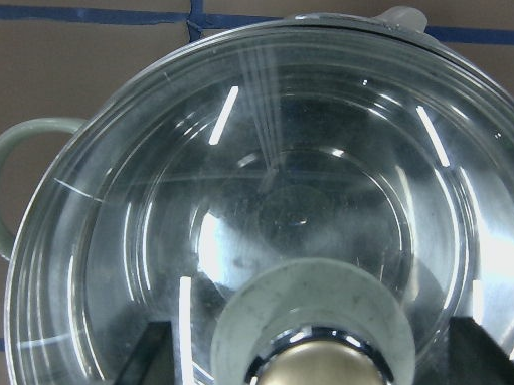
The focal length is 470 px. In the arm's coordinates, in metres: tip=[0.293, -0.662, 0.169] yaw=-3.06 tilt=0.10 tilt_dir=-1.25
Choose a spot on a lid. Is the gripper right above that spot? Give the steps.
Lid: pixel (261, 196)
Going straight down, the gripper lands at: (307, 329)
Offset right in the image ≈ -0.021 m
Offset up in the image ≈ 0.034 m
Image right, in the arm's axes = (cos(yaw), sin(yaw)) = (cos(-3.06), sin(-3.06)) = (-0.997, -0.082)
Image up, in the arm's axes = (-sin(yaw), cos(yaw)) = (0.082, -0.997)
Move = offset right × image right + offset up × image up = -0.021 × (-0.997, -0.082) + 0.034 × (0.082, -0.997) = (0.024, -0.032) m
New position = tip + move = (0.293, -0.662) + (0.024, -0.032) = (0.317, -0.694) m
Length of the move = √(0.024² + (-0.032)²) = 0.040 m
Lined up (within 0.02 m)? 0.040 ≥ 0.02, so no
